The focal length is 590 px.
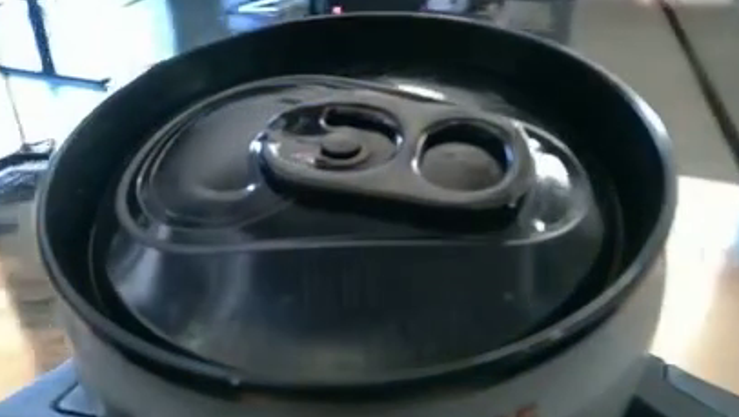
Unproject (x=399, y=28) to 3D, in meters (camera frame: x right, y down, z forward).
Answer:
(0.004, -0.026, 0.087)

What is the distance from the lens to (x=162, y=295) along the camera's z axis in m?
0.059

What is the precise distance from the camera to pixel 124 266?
2.51 inches

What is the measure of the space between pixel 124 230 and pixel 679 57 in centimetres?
399.1

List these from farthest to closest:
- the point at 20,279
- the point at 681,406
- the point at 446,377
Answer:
the point at 20,279, the point at 681,406, the point at 446,377

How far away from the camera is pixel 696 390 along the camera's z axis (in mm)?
73

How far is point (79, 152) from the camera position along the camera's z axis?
68 millimetres

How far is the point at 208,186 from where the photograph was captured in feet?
0.218

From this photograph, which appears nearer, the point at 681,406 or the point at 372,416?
the point at 372,416

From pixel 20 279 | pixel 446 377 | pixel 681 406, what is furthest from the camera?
pixel 20 279

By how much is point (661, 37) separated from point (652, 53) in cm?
35.7

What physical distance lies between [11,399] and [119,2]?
4730 mm

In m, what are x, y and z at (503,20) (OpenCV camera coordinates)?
(0.710, -1.012, 3.282)

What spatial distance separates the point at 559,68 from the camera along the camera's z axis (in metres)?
0.077

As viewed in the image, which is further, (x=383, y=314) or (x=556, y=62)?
(x=556, y=62)

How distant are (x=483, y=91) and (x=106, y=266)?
5.4 cm

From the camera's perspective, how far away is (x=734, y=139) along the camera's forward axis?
2.691m

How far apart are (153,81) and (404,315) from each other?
4.8 cm

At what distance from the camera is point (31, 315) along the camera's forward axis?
332mm

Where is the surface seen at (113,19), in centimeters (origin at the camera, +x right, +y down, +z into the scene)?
(-175.7, -130.3, 389.6)

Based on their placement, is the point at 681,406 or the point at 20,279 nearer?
the point at 681,406

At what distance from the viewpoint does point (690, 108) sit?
2.930 m
